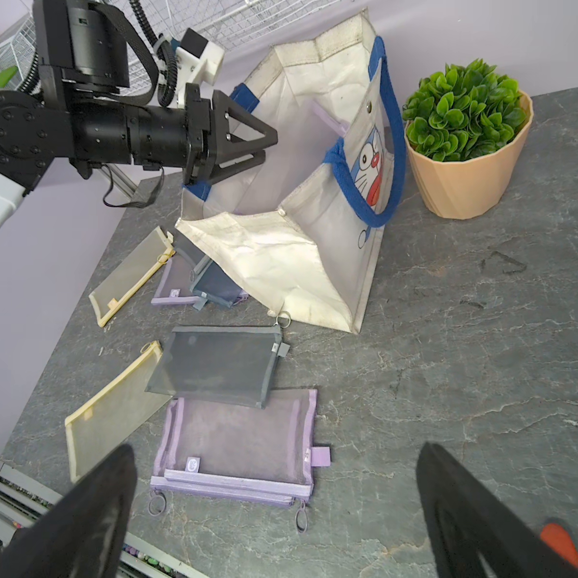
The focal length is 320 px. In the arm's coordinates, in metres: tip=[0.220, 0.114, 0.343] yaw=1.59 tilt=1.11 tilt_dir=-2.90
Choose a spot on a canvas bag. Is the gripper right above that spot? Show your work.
Canvas bag: pixel (296, 243)
Going straight down, the gripper lands at: (405, 504)
Error right in the image ≈ -0.044 m
Error up in the image ≈ 0.210 m
Image right, in the arm's axes = (cos(yaw), sin(yaw)) = (cos(1.59), sin(1.59)) = (-0.019, 1.000)
Image up, in the arm's axes = (-sin(yaw), cos(yaw)) = (-1.000, -0.019)
Move = error right · image right + error up · image up = -0.044 · (-0.019, 1.000) + 0.210 · (-1.000, -0.019) = (-0.209, -0.048) m
Target = tip + move = (0.220, 0.114) + (-0.209, -0.048) = (0.011, 0.066) m
Length of the move = √((-0.209)² + (-0.048)²) = 0.214 m
Lined up (within 0.02 m)? 0.214 ≥ 0.02, so no
